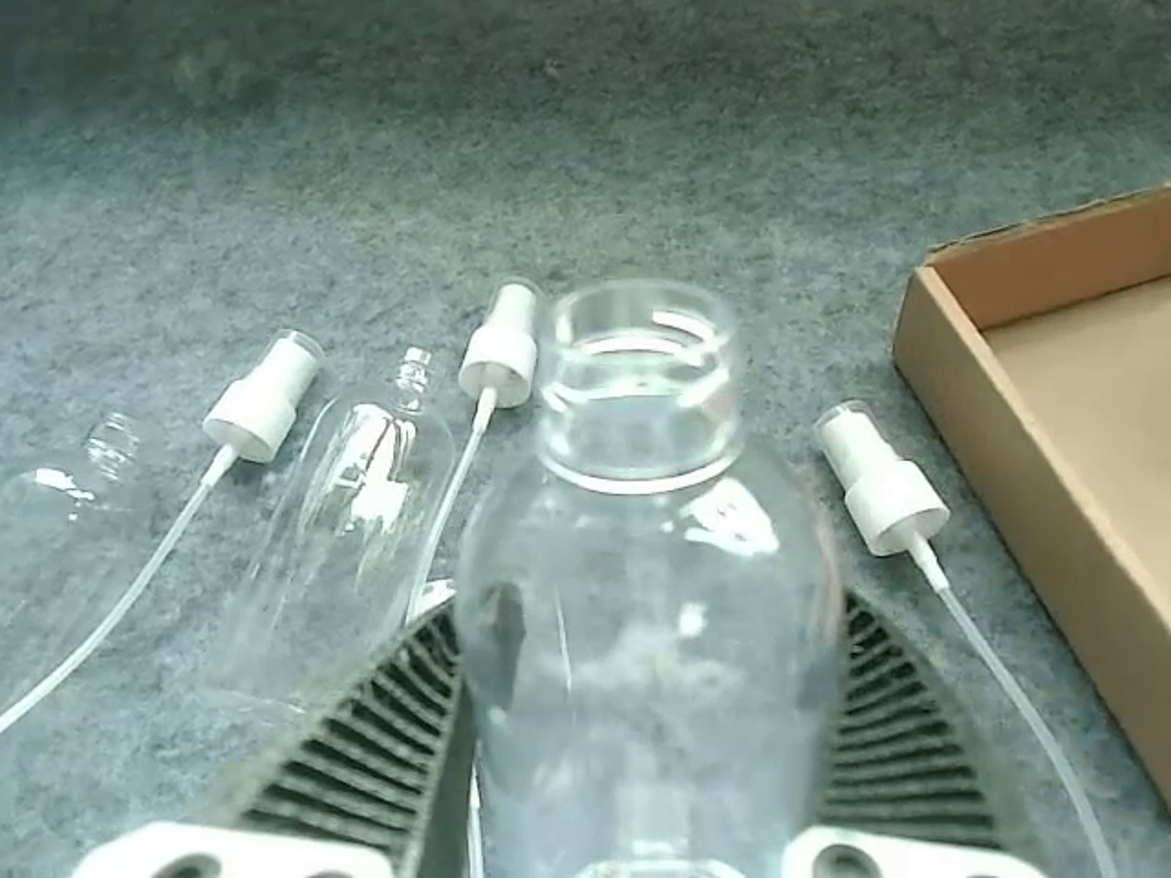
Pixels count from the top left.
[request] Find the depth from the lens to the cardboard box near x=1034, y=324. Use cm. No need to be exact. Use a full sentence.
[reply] In camera coordinates, the cardboard box near x=1034, y=324 has a depth of 26 cm.
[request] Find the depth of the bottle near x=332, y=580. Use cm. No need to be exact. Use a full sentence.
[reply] In camera coordinates, the bottle near x=332, y=580 has a depth of 24 cm.
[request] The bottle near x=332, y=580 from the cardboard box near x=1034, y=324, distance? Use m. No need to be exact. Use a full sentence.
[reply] A string stretched from the bottle near x=332, y=580 to the cardboard box near x=1034, y=324 would measure 0.23 m.
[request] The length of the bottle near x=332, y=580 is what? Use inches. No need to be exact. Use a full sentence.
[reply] The physical length of the bottle near x=332, y=580 comes to roughly 4 in.
